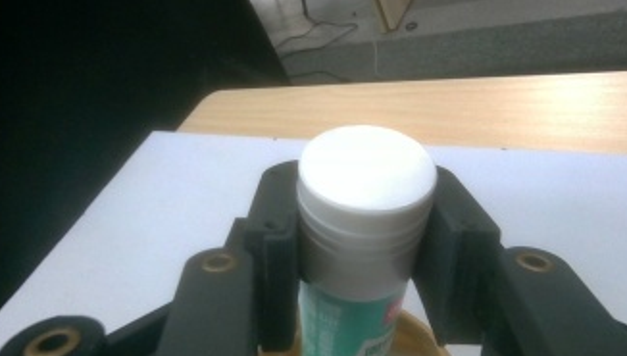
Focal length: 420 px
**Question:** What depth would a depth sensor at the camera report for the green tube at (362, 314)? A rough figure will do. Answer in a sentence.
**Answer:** I'd estimate 9 centimetres.

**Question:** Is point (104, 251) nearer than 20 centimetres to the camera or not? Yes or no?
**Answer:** No

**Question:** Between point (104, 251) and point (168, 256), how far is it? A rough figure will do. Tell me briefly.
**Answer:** 8 centimetres or so.

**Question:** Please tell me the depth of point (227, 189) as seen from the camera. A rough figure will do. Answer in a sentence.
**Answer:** That's 37 centimetres.

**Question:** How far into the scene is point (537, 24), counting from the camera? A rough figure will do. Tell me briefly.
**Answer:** Close to 140 centimetres.

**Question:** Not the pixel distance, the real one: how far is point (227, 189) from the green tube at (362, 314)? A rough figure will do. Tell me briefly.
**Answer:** Roughly 29 centimetres.

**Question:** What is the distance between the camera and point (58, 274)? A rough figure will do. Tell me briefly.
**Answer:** About 39 centimetres.

